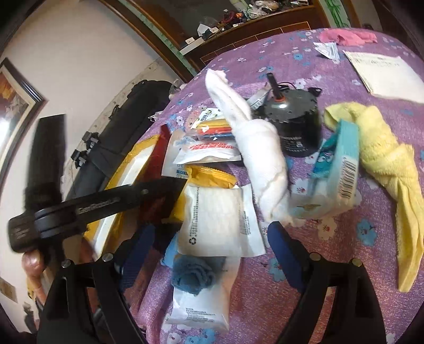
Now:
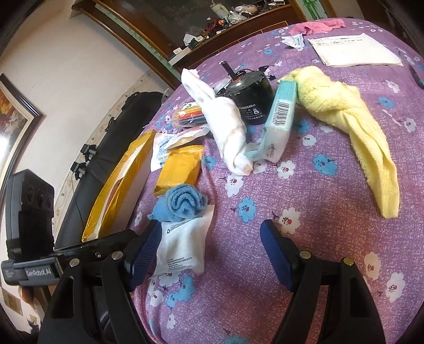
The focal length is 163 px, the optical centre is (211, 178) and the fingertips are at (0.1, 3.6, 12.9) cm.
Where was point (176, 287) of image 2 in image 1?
[195, 331]
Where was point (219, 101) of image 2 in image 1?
[258, 127]
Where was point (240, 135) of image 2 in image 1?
[282, 179]
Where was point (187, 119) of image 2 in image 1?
[211, 135]
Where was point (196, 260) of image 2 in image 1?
[219, 317]
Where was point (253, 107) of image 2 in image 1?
[298, 140]
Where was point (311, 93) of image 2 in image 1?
[374, 149]
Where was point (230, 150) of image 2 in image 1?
[270, 198]
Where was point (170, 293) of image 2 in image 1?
[189, 335]
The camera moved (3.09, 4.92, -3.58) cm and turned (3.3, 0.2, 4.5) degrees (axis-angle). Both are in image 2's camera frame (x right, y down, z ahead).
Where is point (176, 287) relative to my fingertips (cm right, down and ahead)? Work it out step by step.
In image 1: (195, 331)
Lens distortion: too large to triangulate
Depth: about 13.0 cm
Right of the camera: about -3.4 cm
Down from the camera: about 10.7 cm
From the fingertips = (right, down, depth) - fingertips = (-3.4, 10.7, 13.0) - (0.1, 3.6, 12.9) = (-3.5, 7.1, 0.1) cm
Between the fingers? no
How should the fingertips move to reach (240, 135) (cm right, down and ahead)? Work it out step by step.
In image 1: (282, 179)
Lens distortion: small
Without the rotation = (282, 179) rotated by (-3.3, -0.2, -4.5) degrees = (282, 183)
Shift in y = 183 - 135 = 48 px
Pixels from centre = 183 - 178 = 5 px
Depth = (focal length * move down - pixels from centre * move ahead) / shift = (163 * 4.92 - 5 * (-3.58)) / 48 = (801.96 - (-17.9)) / 48 = 819.86 / 48 = 17.1 cm
Right of the camera: about 3.2 cm
Down from the camera: about -4.7 cm
From the fingertips = (right, down, depth) - fingertips = (3.2, -4.7, 17.1) - (0.1, 3.6, 12.9) = (3.1, -8.3, 4.2) cm
Between the fingers? no
